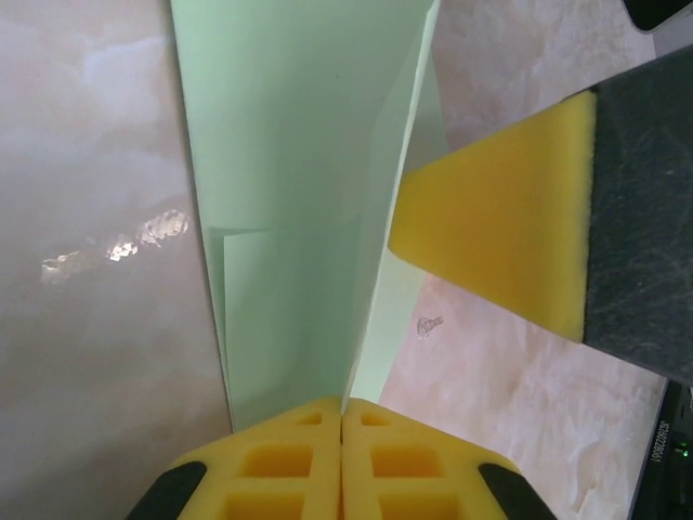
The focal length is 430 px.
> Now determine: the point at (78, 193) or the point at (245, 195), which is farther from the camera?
The point at (245, 195)
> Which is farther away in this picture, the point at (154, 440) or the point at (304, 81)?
The point at (304, 81)
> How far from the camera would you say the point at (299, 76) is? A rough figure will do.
11 cm
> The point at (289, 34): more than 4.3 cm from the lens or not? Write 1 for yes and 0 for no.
1
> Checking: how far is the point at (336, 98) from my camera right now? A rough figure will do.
11 cm
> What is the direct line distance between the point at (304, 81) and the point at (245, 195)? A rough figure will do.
4 cm
